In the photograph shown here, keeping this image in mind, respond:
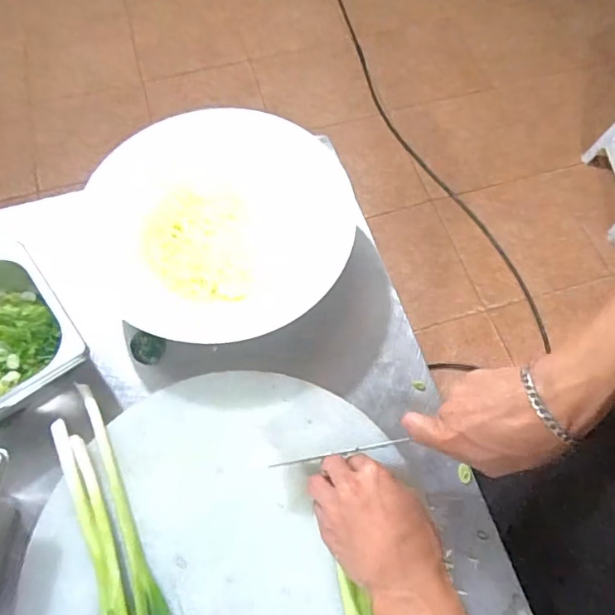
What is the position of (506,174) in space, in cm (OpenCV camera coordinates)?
(64.2, -43.0, 169.1)

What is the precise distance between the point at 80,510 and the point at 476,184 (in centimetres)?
152.8

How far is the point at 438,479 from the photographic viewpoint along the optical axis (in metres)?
0.513

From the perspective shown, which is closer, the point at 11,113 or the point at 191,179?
the point at 191,179

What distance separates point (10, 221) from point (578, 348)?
64.1cm

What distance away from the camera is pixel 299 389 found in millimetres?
538

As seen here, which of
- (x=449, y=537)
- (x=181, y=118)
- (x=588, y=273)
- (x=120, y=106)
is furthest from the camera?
(x=120, y=106)

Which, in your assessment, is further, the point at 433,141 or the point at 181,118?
the point at 433,141

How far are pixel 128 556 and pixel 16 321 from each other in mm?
282

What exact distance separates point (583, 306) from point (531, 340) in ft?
0.668

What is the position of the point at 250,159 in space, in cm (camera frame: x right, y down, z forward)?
(-6.8, -17.7, 62.5)

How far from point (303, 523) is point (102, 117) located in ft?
6.171

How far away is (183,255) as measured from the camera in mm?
598

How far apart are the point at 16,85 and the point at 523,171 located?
180.2cm

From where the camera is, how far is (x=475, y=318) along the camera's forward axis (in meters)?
1.486

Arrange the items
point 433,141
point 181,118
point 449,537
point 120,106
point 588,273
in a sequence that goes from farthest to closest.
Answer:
point 120,106 > point 433,141 > point 588,273 > point 181,118 > point 449,537

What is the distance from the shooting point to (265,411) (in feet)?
1.723

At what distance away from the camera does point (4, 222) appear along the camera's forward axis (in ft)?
2.128

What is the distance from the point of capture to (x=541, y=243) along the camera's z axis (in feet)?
5.213

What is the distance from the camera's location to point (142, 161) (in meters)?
0.609

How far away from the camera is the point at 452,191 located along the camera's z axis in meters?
1.664

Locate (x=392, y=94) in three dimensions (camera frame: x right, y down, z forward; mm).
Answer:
(296, -740, 1819)

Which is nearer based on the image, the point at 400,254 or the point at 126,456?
the point at 126,456
